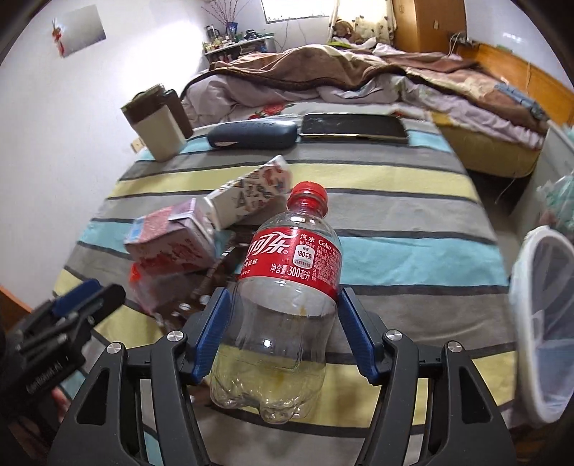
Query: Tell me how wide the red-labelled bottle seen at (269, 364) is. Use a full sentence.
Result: The real-world width of the red-labelled bottle seen at (269, 364) is close to 0.053 meters.
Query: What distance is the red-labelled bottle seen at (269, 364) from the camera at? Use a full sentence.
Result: The range from the camera to the red-labelled bottle seen at (269, 364) is 0.088 meters.
